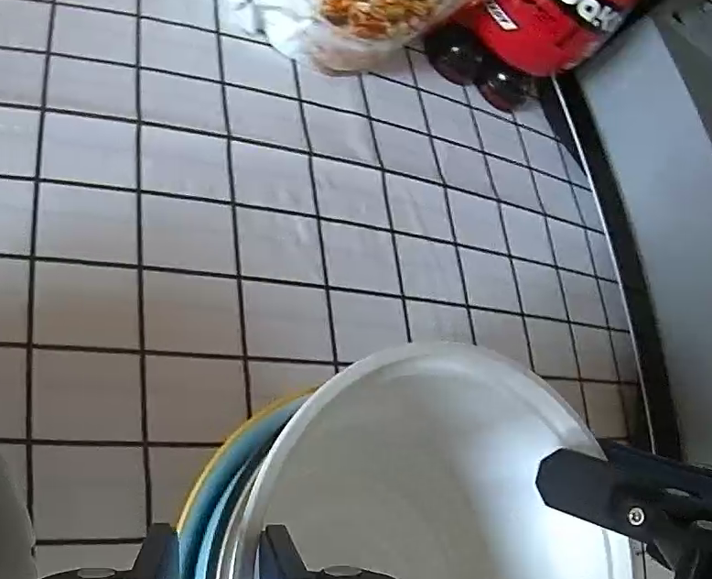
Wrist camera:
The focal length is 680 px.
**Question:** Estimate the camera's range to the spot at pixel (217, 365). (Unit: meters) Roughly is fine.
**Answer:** 0.30 meters or so.

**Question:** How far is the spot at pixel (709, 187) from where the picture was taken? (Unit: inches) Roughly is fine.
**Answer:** The spot at pixel (709, 187) sits about 17 inches away.

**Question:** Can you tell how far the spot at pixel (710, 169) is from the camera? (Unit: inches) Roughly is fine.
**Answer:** 17 inches from the camera.

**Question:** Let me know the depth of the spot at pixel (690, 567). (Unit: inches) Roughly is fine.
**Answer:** Roughly 6 inches from the viewpoint.

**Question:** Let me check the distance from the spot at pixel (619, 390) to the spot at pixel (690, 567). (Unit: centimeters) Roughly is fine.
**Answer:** That's roughly 33 centimeters.

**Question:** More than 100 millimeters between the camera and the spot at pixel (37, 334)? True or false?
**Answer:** true

